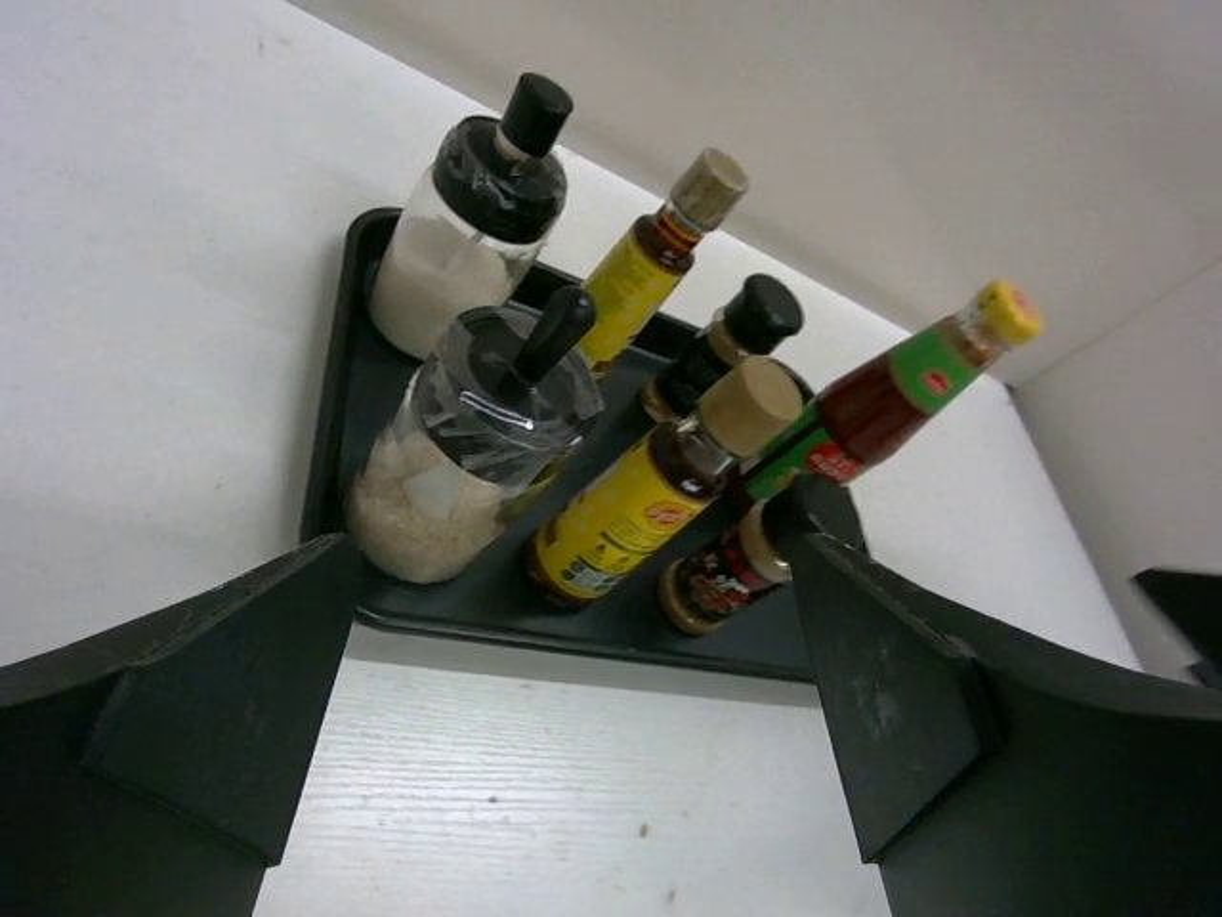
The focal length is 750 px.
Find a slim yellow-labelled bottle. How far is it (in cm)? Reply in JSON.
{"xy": [659, 486], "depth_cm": 28.4}
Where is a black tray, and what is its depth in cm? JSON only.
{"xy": [489, 602], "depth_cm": 33.1}
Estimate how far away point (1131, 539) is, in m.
0.753
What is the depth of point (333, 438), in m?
0.314
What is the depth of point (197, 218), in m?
0.355
